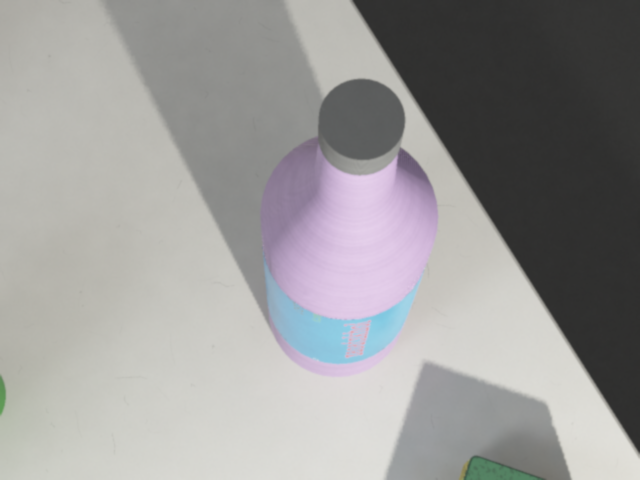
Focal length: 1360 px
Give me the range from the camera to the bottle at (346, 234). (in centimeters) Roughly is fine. Around 53 cm.
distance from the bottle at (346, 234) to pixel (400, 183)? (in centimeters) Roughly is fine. Around 3 cm.
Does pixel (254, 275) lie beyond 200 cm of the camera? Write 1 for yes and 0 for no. 0
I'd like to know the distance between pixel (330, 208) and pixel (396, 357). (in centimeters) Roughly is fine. Around 24 cm.
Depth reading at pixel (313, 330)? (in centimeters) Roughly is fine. Around 64 cm.
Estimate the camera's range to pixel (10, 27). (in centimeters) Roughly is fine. Around 80 cm.
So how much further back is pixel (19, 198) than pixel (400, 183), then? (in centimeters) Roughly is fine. Around 24 cm.
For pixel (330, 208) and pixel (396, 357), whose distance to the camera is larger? Pixel (396, 357).
